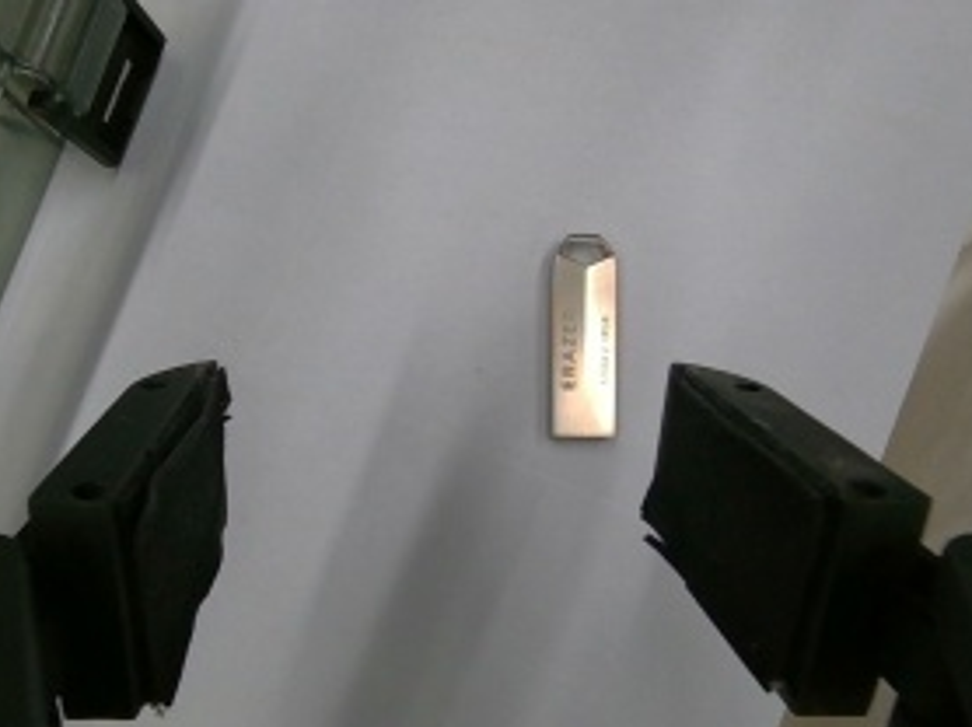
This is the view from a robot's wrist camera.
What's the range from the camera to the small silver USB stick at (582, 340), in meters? 0.144 meters
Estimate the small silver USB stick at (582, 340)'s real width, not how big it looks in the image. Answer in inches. 0.5 inches
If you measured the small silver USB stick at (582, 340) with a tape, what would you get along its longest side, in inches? 1.5 inches
